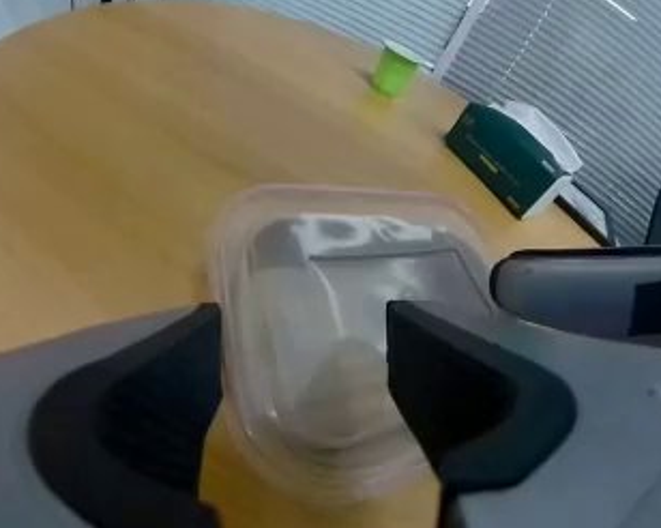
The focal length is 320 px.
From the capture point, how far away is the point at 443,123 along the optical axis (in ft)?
1.629

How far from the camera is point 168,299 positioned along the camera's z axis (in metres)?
0.159

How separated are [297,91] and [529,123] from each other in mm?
320

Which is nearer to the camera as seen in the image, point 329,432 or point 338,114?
point 329,432

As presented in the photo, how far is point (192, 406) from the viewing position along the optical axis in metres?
0.082

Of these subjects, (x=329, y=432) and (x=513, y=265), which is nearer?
(x=513, y=265)

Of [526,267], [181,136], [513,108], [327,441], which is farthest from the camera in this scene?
[513,108]

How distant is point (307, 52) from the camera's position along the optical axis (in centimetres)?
45.4

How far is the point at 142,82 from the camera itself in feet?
0.774

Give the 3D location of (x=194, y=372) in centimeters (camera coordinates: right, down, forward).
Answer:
(-3.3, 2.9, 8.1)

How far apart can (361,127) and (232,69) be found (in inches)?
6.72

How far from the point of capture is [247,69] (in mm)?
332

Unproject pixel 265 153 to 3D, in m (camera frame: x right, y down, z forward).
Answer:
(-0.055, -0.091, 0.257)

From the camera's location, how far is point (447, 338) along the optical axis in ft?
0.255

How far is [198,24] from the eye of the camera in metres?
0.356

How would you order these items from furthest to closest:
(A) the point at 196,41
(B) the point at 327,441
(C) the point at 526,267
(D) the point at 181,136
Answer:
1. (A) the point at 196,41
2. (D) the point at 181,136
3. (B) the point at 327,441
4. (C) the point at 526,267

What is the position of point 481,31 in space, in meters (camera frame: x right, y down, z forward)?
(0.412, -0.562, 0.651)

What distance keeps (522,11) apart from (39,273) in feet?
3.243

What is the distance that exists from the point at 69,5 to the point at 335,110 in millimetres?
1276

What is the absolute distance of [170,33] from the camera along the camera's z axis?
30.7 cm

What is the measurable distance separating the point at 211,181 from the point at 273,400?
146 mm

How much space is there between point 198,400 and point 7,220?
0.153m

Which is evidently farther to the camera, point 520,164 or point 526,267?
point 520,164
